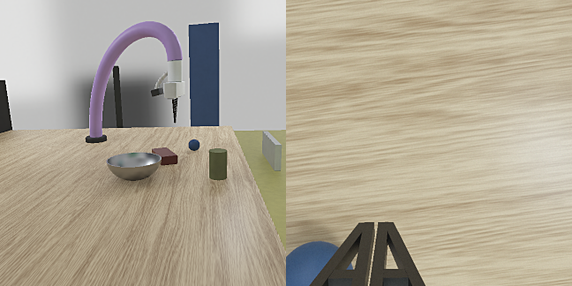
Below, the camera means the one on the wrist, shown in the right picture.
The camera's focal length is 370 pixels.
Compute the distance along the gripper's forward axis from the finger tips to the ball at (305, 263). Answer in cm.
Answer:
approx. 5.8 cm
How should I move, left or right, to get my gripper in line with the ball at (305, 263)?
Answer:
left
